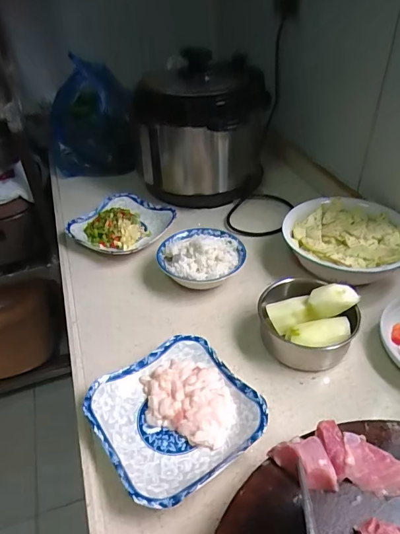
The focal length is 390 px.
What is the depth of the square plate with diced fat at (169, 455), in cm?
48.0
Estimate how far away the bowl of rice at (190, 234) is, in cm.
69.1
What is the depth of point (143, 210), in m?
0.796
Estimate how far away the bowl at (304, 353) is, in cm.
56.3
